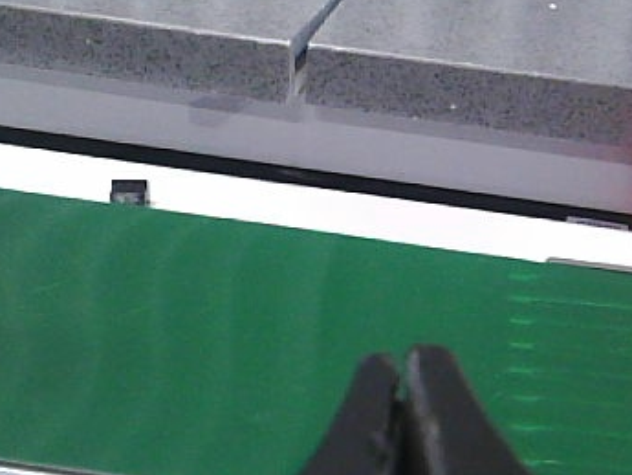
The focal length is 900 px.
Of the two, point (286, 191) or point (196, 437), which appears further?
point (286, 191)

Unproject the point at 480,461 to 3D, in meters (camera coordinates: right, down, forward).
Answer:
(0.016, 0.021, 0.085)

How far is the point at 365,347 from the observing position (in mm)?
318

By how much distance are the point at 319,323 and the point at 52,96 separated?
33.4cm

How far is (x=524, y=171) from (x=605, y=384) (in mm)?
260

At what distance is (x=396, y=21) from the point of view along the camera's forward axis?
573mm

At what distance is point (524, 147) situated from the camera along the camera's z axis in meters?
0.536

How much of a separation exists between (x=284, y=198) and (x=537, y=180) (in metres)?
0.157

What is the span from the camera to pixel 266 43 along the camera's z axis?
0.524m

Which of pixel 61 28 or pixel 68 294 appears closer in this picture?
pixel 68 294

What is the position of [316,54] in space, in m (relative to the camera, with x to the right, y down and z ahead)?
(0.000, -0.107, 0.524)

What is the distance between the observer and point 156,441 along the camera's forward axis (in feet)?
0.907

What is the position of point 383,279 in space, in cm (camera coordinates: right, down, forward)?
(2.7, 1.7, 35.5)

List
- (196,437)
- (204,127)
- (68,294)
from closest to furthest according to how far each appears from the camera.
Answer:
(196,437) < (68,294) < (204,127)

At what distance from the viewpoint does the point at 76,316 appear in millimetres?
327

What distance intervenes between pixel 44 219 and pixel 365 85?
21.6 cm

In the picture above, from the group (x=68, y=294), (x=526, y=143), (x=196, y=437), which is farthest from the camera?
(x=526, y=143)

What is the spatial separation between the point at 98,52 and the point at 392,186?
197 mm

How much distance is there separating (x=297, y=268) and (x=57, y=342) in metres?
0.093

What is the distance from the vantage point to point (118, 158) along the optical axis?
0.605 meters

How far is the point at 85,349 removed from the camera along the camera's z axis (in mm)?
312

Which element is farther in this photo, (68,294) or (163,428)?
(68,294)

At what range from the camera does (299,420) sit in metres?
0.285
